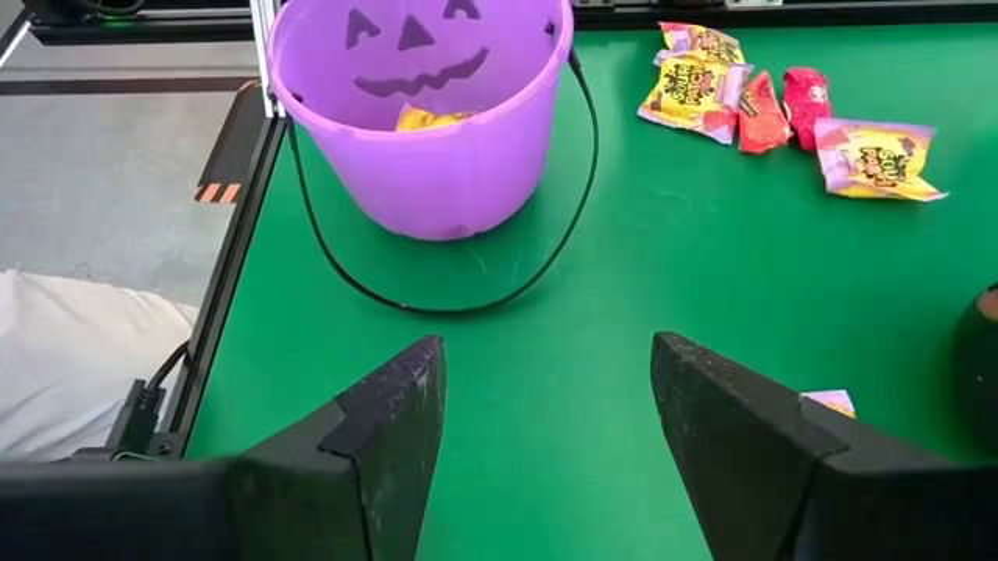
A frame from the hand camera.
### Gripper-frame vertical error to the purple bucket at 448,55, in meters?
up by 0.079

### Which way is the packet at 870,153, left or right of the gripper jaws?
right

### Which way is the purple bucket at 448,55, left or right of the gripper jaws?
left

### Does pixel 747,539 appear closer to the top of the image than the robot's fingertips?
no

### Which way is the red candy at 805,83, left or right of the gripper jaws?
right

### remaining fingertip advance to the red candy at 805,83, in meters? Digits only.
0.341

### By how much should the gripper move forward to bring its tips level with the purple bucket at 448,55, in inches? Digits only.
13.0

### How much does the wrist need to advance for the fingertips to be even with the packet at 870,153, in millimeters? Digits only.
287

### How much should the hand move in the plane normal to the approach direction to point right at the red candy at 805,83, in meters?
right by 0.239, up by 0.060

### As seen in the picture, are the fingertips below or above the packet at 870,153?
below

